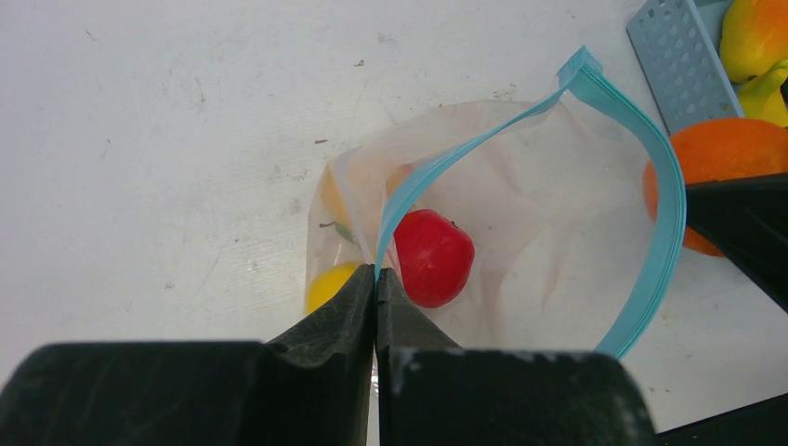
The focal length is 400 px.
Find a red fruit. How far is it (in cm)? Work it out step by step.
Pixel: (432, 258)
Opposite edges: (423, 209), (448, 301)
Span in the image = √((448 - 423)² + (301 - 209)²) = 95 px
Physical span ≈ 7.6 cm
Depth = focal length × physical span / span in the image = 400 × 7.6 / 95 = 32.0 cm
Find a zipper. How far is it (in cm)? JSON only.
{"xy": [672, 201], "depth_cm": 18.6}
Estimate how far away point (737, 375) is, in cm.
37.9
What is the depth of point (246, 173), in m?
0.386
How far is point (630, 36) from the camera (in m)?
0.427
